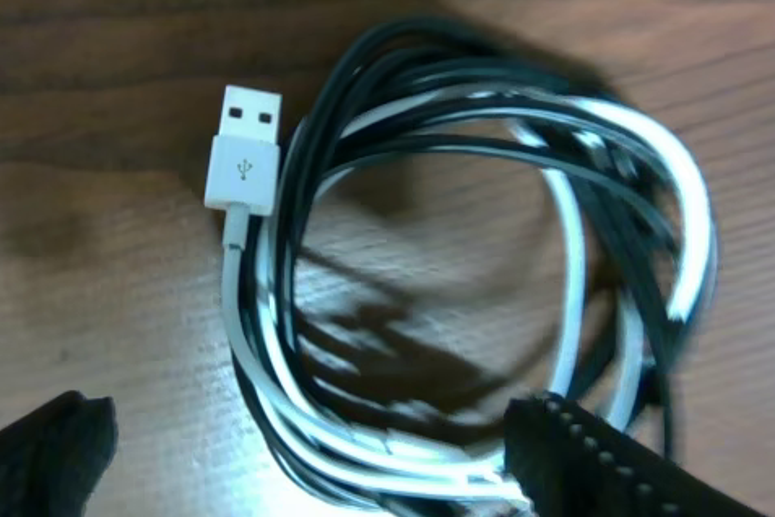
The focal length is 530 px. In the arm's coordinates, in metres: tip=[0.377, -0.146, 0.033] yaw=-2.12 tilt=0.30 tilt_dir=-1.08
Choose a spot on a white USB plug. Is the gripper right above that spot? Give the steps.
White USB plug: pixel (246, 150)
Where the gripper would land: (294, 377)
Error right in the picture ≈ -0.010 m
Error up in the picture ≈ 0.048 m
Picture right, in the arm's axes = (cos(yaw), sin(yaw)) = (cos(-2.12), sin(-2.12)) = (-0.522, -0.853)
Picture up, in the arm's axes = (-sin(yaw), cos(yaw)) = (0.853, -0.522)
Move = error right * picture right + error up * picture up = -0.010 * (-0.522, -0.853) + 0.048 * (0.853, -0.522) = (0.046, -0.017) m
Target = tip + move = (0.377, -0.146) + (0.046, -0.017) = (0.423, -0.163) m
Length of the move = sqrt(0.046^2 + (-0.017)^2) = 0.049 m
Lined up (within 0.02 m)? 0.049 >= 0.02, so no
